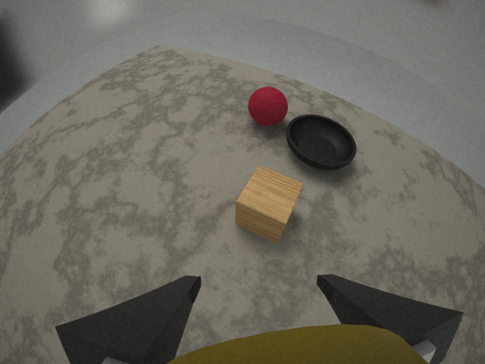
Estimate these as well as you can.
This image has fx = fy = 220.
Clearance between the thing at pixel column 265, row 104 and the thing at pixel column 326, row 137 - 0.5 inches
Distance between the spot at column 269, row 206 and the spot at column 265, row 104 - 5.9 inches
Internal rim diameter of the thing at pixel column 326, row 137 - 3.5 inches
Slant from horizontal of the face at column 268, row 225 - 90°
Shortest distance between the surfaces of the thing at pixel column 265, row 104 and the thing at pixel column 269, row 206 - 3.9 inches
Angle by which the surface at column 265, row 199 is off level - 0°
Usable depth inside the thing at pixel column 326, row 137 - 0.8 inches
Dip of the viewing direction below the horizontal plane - 54°
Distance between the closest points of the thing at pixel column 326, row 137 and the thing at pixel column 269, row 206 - 2.1 inches
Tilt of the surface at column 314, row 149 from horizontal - 0°
